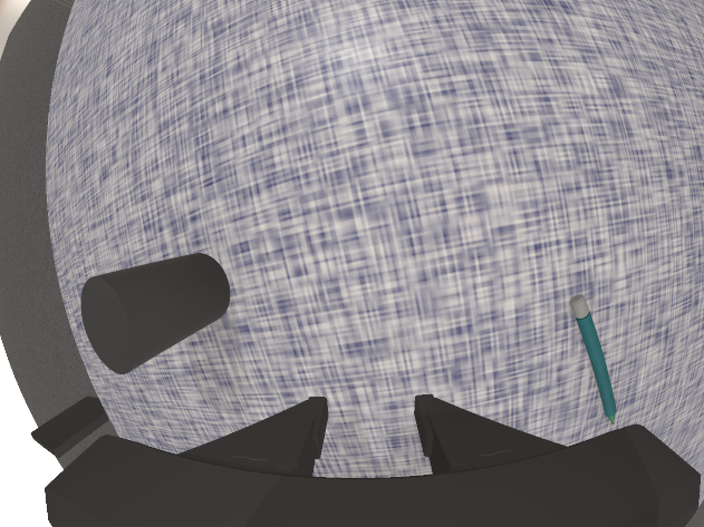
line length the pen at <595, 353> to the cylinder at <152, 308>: 17.7 cm
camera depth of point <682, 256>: 8.6 cm
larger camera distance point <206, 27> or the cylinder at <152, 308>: point <206, 27>
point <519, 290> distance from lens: 10.8 cm
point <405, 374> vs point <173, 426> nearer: point <405, 374>
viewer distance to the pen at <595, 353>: 9.7 cm
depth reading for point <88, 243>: 14.7 cm
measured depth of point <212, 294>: 11.6 cm
